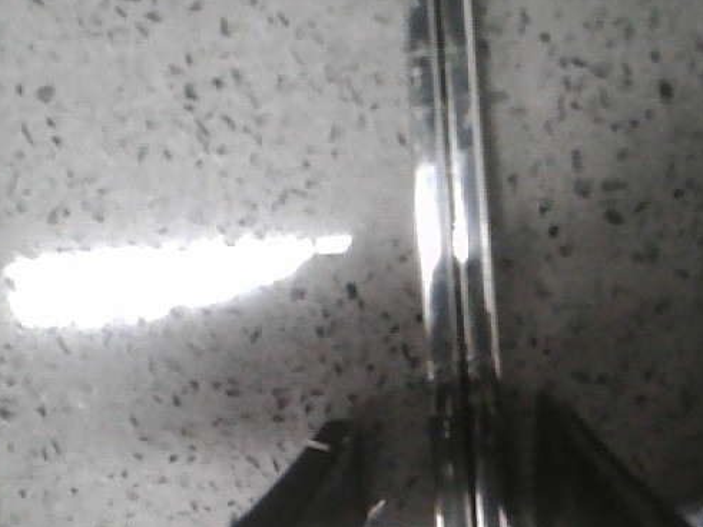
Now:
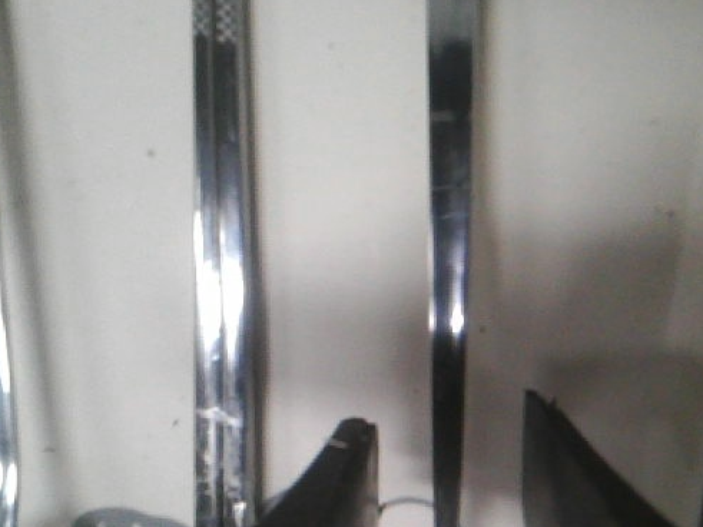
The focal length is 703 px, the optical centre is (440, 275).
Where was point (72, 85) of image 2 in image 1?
out of view
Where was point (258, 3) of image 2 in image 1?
out of view
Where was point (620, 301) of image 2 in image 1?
out of view
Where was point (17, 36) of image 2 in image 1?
out of view
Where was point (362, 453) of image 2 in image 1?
on the gripper
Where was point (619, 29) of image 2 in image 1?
out of view
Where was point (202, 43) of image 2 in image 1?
out of view
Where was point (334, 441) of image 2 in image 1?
on the gripper
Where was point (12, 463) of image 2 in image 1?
out of view
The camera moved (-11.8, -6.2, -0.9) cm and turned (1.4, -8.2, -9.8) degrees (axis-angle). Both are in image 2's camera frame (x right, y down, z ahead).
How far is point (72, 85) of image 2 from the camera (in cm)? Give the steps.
Match in image 1: out of view, so can't triangulate
Estimated depth ≈ 13.3 cm
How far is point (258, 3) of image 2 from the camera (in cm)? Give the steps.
Match in image 1: out of view, so can't triangulate
Estimated depth ≈ 12.4 cm
